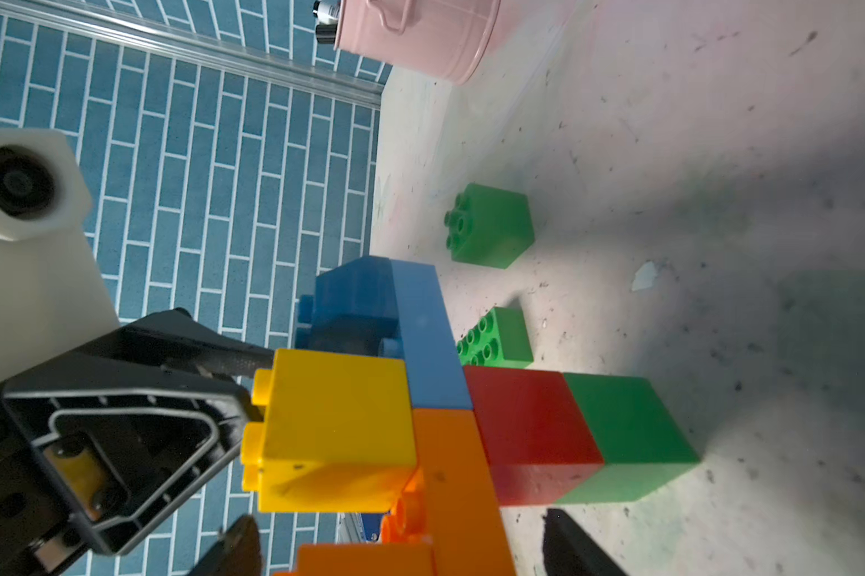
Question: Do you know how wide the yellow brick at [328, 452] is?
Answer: Maybe 4.2 cm.

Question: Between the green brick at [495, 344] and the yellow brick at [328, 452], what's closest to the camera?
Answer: The yellow brick, I think.

